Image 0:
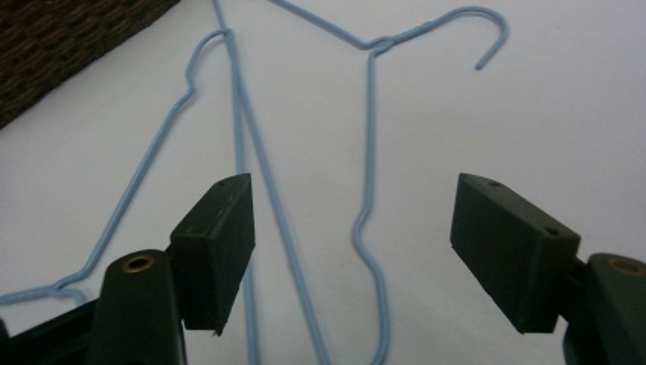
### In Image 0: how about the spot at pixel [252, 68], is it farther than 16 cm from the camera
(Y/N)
Y

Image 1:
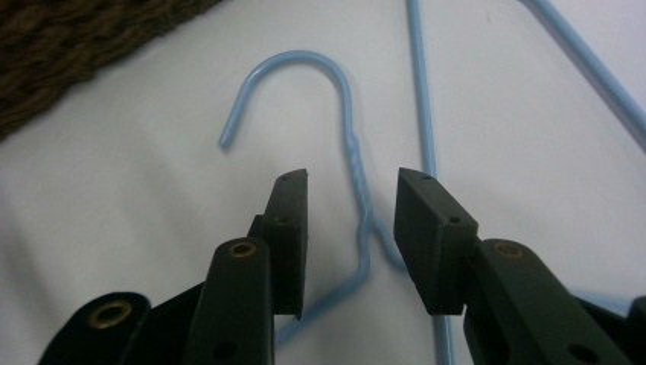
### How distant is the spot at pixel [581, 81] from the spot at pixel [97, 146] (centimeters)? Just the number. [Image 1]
21.3

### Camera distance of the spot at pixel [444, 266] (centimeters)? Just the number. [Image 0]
16.6

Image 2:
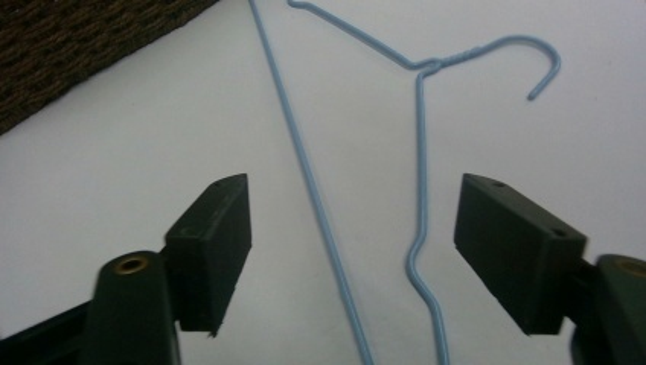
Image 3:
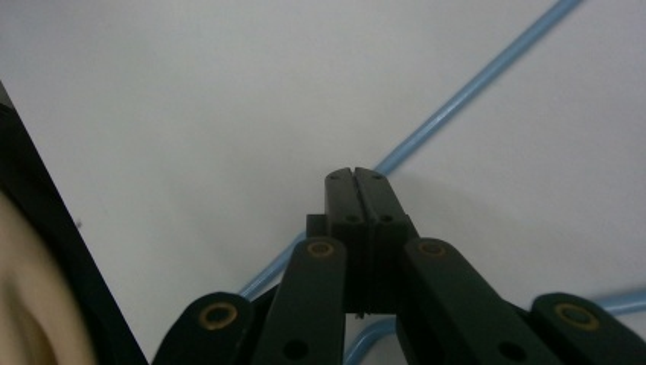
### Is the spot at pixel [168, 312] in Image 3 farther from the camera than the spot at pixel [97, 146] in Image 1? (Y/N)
N

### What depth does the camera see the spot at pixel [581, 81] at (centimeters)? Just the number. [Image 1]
13.1

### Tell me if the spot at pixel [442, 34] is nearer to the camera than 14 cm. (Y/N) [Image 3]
Y

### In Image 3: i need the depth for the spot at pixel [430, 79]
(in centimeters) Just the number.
11.1

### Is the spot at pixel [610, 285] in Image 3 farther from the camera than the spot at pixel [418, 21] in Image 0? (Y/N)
N

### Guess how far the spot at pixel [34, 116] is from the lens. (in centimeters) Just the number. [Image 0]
28.1

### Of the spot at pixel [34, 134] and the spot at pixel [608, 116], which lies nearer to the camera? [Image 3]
spot at pixel [608, 116]

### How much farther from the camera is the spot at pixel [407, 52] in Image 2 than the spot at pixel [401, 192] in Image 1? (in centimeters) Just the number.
16.7

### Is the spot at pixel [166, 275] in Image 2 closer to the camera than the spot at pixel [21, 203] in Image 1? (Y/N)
Y

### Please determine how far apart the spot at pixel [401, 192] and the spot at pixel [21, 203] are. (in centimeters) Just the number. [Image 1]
17.7

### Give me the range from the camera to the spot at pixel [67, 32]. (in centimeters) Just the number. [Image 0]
27.9

